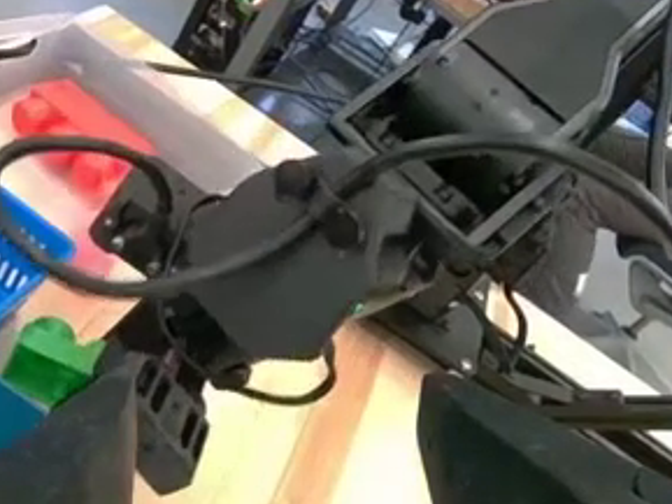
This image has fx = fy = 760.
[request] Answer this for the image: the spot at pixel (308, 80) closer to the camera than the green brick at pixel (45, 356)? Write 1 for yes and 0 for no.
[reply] 0
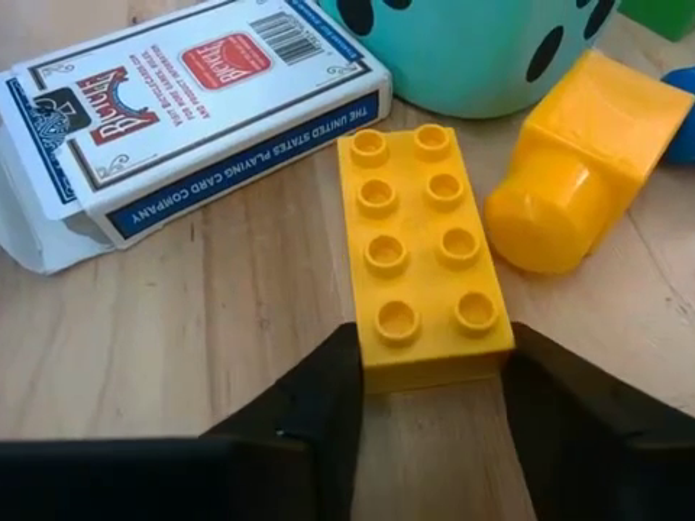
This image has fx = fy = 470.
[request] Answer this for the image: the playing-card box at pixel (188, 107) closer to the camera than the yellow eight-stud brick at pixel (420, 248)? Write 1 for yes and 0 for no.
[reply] 0
